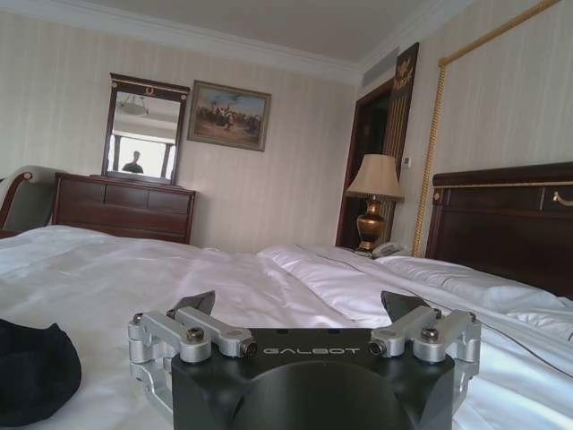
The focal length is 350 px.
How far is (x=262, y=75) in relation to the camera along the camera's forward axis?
3.670 meters

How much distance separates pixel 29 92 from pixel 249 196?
7.505 feet

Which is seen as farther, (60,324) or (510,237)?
(510,237)

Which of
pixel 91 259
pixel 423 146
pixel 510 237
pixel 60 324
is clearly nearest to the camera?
pixel 60 324

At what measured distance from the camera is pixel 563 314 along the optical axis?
95.8 cm

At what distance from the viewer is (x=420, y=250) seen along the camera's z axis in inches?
91.94

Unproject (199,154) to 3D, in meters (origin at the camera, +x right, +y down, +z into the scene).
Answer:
(-0.852, -0.644, 3.601)

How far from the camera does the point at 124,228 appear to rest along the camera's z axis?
3052mm

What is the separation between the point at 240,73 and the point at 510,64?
8.342ft

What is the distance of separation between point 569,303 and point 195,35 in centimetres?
365.3

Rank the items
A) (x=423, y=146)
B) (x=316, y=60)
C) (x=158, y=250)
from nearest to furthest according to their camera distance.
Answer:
(x=158, y=250)
(x=423, y=146)
(x=316, y=60)

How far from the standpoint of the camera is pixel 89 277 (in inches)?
35.34

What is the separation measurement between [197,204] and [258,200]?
636mm

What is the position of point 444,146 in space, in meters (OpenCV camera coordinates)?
(1.044, -0.455, 2.241)

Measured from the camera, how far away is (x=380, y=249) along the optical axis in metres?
2.351

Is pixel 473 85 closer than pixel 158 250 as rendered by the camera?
No

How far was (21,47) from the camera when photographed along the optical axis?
3.221m

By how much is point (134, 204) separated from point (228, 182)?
99.3 cm

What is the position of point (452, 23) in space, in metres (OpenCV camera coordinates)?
(1.139, -1.294, 2.318)

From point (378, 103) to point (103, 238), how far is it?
292.3 cm

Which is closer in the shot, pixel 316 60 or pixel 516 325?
pixel 516 325

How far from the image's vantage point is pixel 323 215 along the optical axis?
12.795ft

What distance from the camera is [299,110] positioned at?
377.2 centimetres
